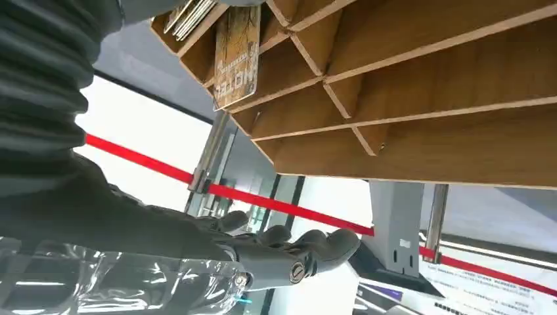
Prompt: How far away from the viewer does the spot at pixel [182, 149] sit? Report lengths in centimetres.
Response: 283.8 cm.

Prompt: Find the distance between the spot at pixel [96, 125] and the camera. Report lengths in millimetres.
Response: 2560 mm.

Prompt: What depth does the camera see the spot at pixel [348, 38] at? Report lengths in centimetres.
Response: 13.1 cm.

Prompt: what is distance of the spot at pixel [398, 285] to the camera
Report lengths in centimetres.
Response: 109.4 cm.

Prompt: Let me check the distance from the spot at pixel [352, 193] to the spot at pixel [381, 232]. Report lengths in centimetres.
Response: 240.6 cm.

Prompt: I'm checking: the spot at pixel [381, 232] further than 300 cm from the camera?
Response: No.

